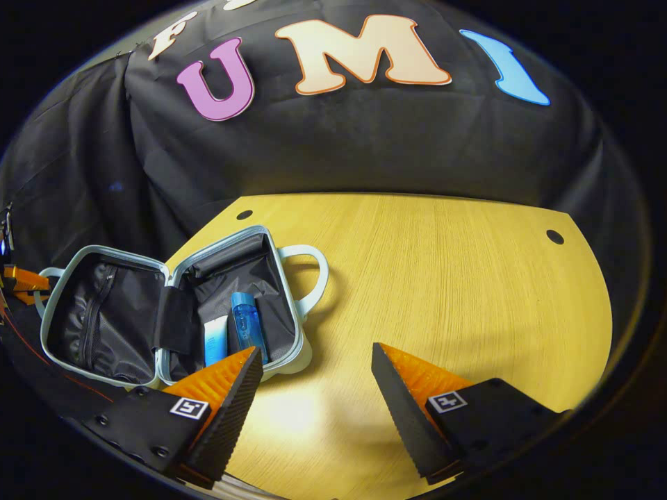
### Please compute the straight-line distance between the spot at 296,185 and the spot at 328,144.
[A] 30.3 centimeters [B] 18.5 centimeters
[B] 18.5 centimeters

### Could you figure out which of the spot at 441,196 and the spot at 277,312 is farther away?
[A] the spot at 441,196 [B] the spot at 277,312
[A] the spot at 441,196

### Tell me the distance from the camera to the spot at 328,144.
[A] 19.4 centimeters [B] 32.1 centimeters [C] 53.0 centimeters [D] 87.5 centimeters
[C] 53.0 centimeters

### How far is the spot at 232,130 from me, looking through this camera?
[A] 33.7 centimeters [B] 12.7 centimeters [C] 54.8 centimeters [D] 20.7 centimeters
[C] 54.8 centimeters

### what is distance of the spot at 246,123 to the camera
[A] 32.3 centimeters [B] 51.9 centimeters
[B] 51.9 centimeters

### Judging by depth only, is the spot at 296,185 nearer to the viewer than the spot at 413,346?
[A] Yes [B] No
[B] No

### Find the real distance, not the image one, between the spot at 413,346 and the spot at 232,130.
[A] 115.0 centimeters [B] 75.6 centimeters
[B] 75.6 centimeters

